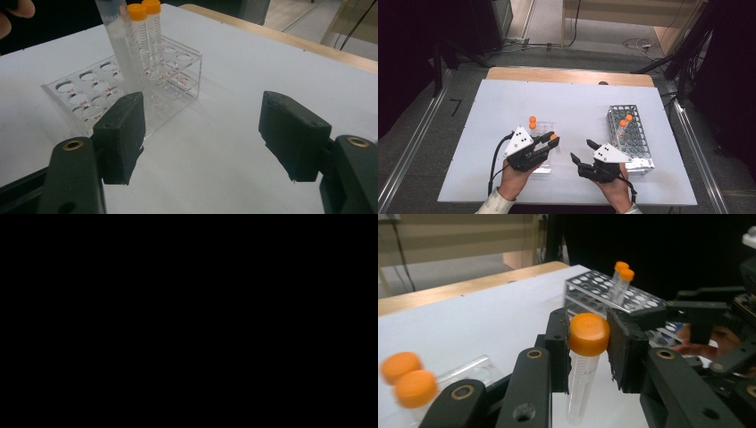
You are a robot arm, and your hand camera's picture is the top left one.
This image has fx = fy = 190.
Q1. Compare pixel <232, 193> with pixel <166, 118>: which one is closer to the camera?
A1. pixel <232, 193>

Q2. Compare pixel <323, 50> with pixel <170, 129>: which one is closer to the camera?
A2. pixel <170, 129>

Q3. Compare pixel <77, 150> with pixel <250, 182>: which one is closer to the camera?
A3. pixel <77, 150>

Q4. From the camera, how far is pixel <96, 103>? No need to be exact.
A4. 176 millimeters

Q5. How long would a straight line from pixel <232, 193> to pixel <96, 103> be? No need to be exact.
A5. 155 millimeters

